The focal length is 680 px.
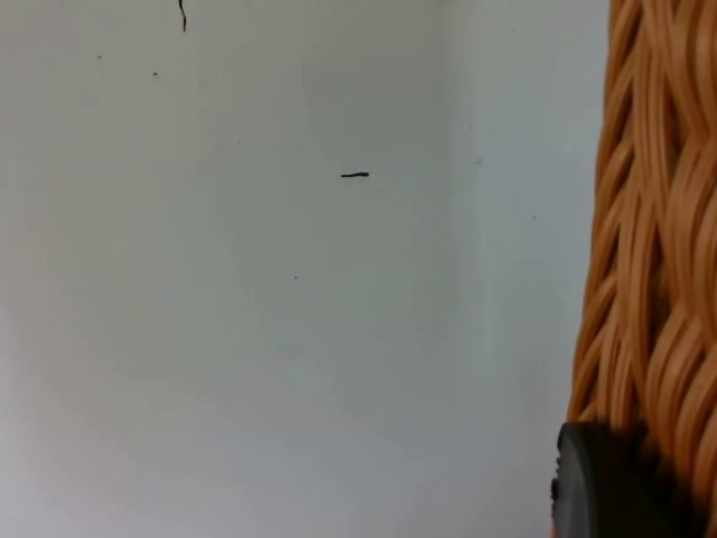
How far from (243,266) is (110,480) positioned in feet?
0.375

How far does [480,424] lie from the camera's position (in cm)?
38.5

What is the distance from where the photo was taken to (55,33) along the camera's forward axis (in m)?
0.271

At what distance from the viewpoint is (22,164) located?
276 millimetres

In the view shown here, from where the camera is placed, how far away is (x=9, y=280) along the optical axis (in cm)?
28.3

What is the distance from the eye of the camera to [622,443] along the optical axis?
0.111 metres

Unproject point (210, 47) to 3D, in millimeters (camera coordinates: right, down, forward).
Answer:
(-65, -99, 293)

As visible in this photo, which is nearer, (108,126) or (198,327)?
(108,126)

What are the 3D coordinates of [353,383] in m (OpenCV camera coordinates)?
(-0.005, 0.053, 0.351)

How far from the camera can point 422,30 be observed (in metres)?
0.324

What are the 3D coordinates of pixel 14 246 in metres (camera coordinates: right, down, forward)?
(-0.141, -0.014, 0.281)

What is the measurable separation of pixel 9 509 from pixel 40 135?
16.2 cm

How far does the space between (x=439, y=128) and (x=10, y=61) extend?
7.40 inches

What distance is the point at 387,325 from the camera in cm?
35.1

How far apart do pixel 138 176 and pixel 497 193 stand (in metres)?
0.178

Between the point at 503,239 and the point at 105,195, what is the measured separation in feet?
0.651

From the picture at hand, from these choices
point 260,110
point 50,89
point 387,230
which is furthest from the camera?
point 387,230

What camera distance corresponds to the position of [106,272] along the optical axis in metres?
0.296

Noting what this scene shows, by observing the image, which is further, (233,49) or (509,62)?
(509,62)

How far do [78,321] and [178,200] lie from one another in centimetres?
6.7

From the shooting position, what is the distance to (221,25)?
11.52 inches

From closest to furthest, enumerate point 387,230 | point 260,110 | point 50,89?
point 50,89 < point 260,110 < point 387,230

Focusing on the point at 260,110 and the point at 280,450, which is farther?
the point at 280,450
